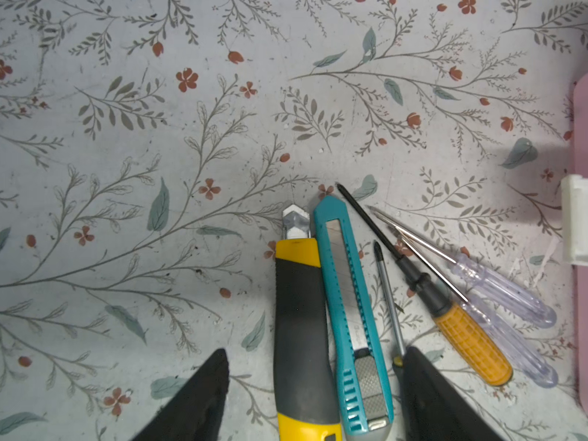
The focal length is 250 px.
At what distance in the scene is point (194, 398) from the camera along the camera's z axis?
0.07m

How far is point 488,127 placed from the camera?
0.605 feet

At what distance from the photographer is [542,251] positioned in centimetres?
17.4

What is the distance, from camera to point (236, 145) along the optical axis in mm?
186

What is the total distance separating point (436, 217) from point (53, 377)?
0.28m

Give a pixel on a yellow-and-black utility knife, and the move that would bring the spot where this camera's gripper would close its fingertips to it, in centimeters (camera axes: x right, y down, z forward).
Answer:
(300, 324), offset (-0.3, 1.2, 6.6)

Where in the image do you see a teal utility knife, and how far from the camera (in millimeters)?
[347,305], 168 millimeters

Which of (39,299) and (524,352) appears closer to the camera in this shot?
(524,352)

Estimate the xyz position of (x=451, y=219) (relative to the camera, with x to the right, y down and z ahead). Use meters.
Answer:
(0.120, -0.001, 0.178)

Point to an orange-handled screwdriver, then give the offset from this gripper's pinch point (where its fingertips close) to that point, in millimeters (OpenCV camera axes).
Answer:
(469, 344), offset (106, 24, 56)

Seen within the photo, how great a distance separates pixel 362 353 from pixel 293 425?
2.27 inches

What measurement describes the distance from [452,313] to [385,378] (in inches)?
2.34

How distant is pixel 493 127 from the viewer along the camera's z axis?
0.18 metres

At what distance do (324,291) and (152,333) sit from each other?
0.12 meters

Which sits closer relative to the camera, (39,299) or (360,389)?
(360,389)

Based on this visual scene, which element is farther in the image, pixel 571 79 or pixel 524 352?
pixel 571 79

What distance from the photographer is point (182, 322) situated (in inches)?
6.86

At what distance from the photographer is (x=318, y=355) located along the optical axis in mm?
157

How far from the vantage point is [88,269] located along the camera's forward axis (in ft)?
0.59

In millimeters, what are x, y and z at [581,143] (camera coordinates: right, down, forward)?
(220, -55, 170)
